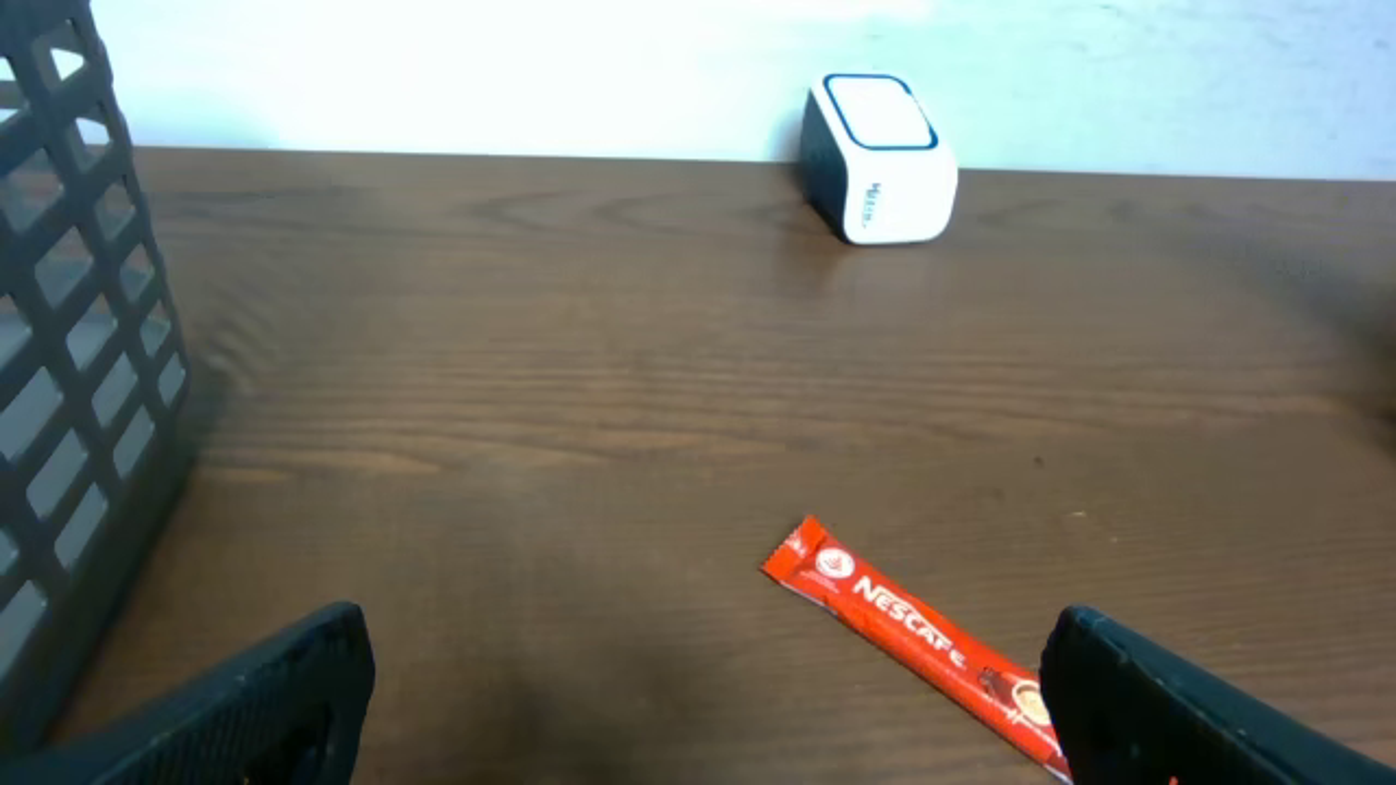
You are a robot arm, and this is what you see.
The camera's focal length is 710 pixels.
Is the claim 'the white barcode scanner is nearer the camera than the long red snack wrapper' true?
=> No
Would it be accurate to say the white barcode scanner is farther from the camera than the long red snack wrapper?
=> Yes
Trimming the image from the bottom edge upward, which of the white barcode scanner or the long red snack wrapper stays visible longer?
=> The white barcode scanner
